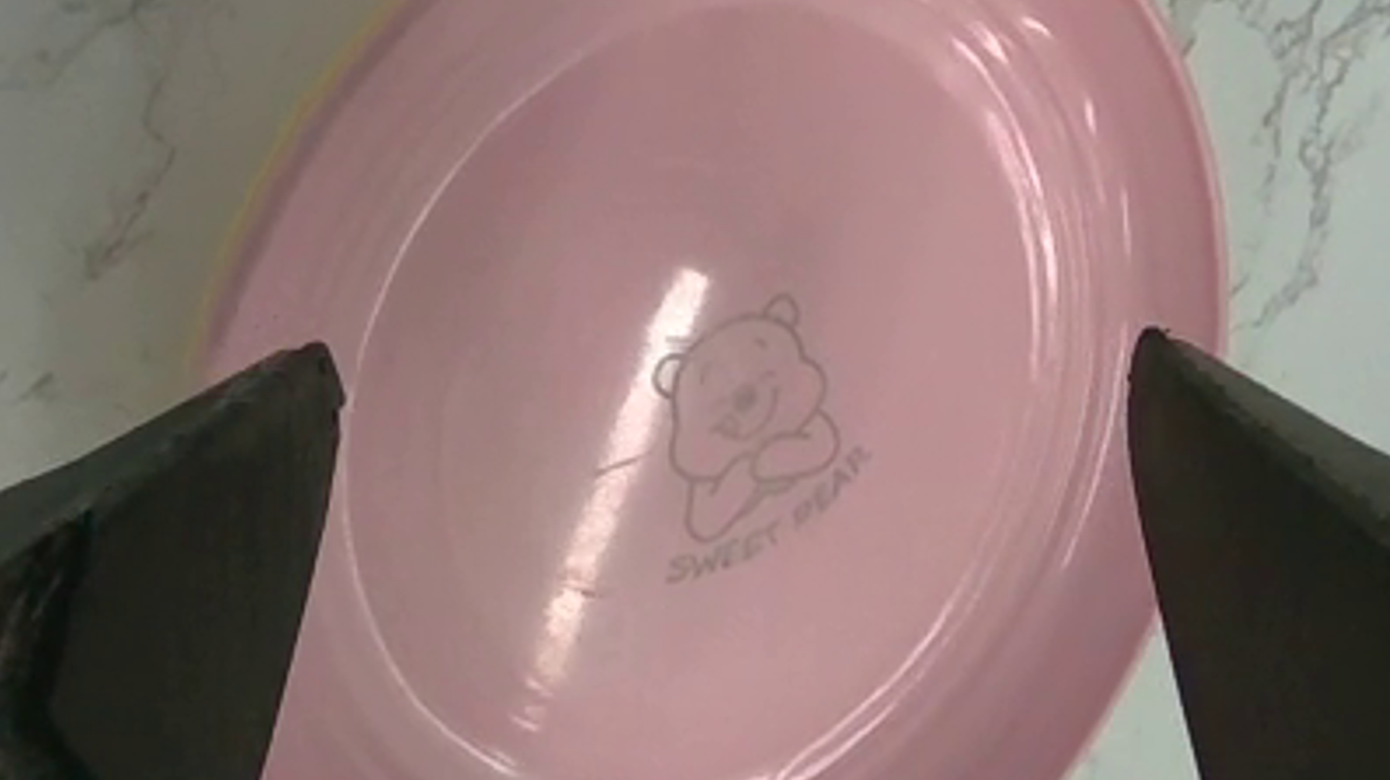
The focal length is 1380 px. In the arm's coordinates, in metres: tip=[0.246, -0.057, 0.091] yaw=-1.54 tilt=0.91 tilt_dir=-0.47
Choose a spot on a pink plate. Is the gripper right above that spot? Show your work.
Pink plate: pixel (733, 236)
Going straight down, the gripper lands at: (477, 283)
Gap right in the picture ≈ 0.046 m
Gap up in the picture ≈ 0.005 m
Picture right, in the arm's axes = (cos(yaw), sin(yaw)) = (cos(-1.54), sin(-1.54)) = (0.031, -1.000)
Picture up, in the arm's axes = (-sin(yaw), cos(yaw)) = (1.000, 0.031)
Move = gap right × picture right + gap up × picture up = 0.046 × (0.031, -1.000) + 0.005 × (1.000, 0.031) = (0.006, -0.046) m
Target = tip + move = (0.246, -0.057) + (0.006, -0.046) = (0.252, -0.103) m
Length of the move = √(0.006² + (-0.046)²) = 0.046 m
Lined up (within 0.02 m)? 0.046 ≥ 0.02, so no
